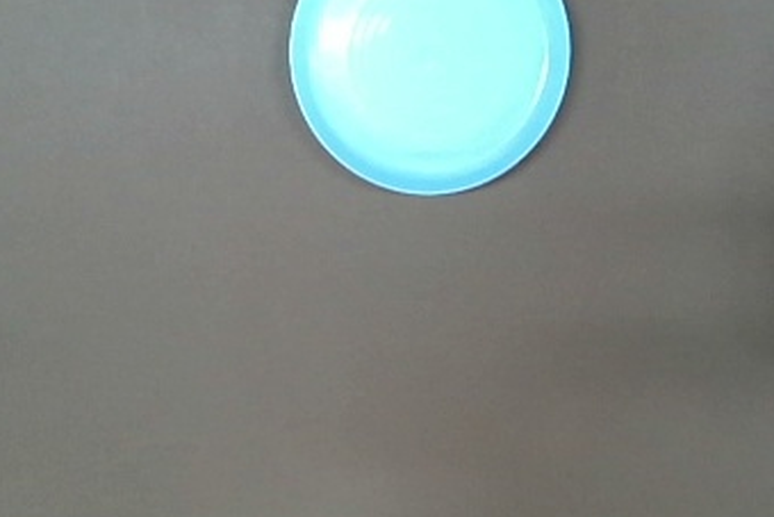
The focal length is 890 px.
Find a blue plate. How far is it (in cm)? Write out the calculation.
Location: (433, 35)
Edges: (290, 51), (567, 51)
Size in the image = 567 - 290 = 277 px
Physical size ≈ 18.3 cm
Depth = focal length × physical size / size in the image = 890 × 18.3 / 277 = 58.8 cm
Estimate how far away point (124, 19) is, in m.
0.604
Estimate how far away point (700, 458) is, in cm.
63.2
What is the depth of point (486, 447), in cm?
64.2
